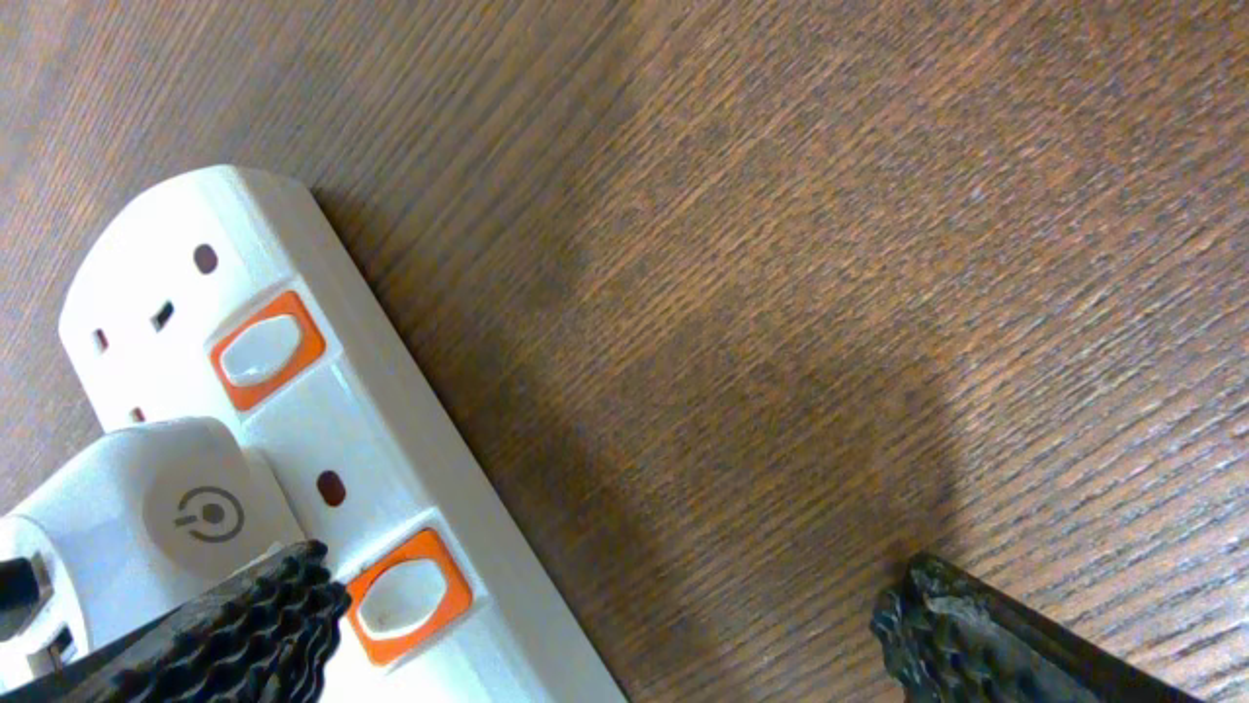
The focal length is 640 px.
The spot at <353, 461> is 2.6 centimeters above the table.
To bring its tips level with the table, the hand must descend 2.6 centimeters.
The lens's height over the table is 11.2 centimeters.
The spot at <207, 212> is 2.5 centimeters above the table.
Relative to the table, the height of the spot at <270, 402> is 2.8 centimeters.
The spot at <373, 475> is 2.6 centimeters above the table.
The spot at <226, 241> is 2.5 centimeters above the table.
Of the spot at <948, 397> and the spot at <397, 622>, the spot at <948, 397> is lower.
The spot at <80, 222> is 0.0 centimeters above the table.
